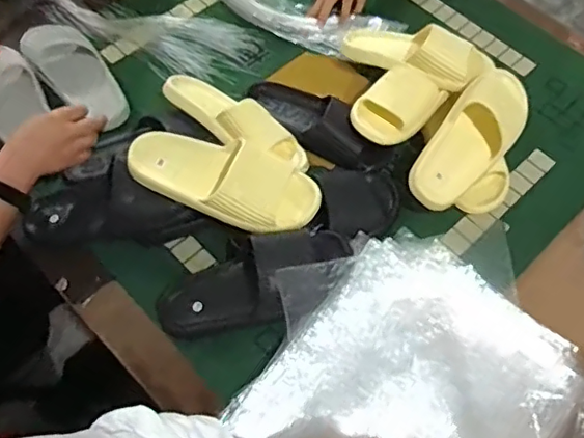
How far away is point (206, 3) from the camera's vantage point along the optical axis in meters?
1.083

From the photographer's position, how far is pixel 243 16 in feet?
3.523

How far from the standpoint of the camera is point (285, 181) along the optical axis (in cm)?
79.1

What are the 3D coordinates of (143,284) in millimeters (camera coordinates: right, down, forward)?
(-214, 96, 843)

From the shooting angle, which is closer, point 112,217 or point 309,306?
point 309,306

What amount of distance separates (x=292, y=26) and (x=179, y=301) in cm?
54.9

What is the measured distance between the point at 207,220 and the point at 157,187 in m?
0.088

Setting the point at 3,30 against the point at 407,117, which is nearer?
the point at 407,117

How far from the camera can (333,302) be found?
2.455ft

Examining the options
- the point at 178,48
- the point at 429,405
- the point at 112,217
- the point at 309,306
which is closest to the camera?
the point at 429,405

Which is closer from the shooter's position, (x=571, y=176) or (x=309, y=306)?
(x=309, y=306)

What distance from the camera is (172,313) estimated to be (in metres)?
0.775

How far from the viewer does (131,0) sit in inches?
44.64

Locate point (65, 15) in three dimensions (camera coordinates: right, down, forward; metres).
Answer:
(-0.394, -0.353, 1.067)

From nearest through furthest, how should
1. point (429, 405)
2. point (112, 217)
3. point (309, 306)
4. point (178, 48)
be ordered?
point (429, 405), point (309, 306), point (112, 217), point (178, 48)

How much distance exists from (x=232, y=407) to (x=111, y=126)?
483 mm

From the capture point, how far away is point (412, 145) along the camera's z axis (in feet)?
2.983

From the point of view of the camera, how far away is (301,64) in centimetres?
101.9

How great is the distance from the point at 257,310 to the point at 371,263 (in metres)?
0.165

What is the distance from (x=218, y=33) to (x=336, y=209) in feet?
1.420

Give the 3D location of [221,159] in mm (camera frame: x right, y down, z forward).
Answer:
(-95, -80, 803)

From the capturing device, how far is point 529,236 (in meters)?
0.852

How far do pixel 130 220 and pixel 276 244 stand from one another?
0.224 meters
